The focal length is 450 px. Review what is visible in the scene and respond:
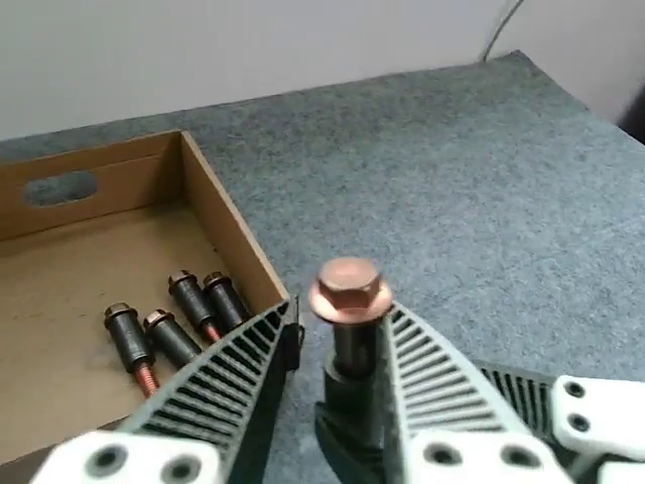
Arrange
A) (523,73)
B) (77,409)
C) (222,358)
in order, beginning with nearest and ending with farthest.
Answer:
(222,358), (77,409), (523,73)

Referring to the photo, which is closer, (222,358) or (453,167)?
(222,358)

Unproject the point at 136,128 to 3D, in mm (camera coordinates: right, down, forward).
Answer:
(-200, -120, 491)

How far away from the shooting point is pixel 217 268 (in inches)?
14.37

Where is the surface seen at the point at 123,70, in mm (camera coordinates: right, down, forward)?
(-205, -175, 470)

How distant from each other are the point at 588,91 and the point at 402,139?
0.618 meters

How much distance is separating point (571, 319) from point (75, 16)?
0.514 m

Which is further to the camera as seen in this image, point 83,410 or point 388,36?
point 388,36

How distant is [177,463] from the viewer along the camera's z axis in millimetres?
72

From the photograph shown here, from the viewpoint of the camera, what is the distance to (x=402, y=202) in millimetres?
463

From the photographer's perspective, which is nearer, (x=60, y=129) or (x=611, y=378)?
(x=611, y=378)

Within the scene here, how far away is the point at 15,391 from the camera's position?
27.1 centimetres

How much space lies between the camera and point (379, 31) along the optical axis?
61.4cm

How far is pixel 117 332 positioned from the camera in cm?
30.0

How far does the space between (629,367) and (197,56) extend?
50.3 centimetres

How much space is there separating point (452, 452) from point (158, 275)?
31.4 cm

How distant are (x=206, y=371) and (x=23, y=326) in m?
0.269

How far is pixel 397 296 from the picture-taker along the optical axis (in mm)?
370

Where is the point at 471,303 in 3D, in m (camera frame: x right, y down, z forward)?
(0.123, 0.052, 0.377)

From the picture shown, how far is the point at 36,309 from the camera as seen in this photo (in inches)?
12.33

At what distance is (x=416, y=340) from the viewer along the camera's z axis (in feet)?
0.347

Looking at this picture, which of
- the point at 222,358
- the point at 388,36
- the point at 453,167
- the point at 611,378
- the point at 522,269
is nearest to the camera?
the point at 222,358

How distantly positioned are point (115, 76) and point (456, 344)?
41.9cm
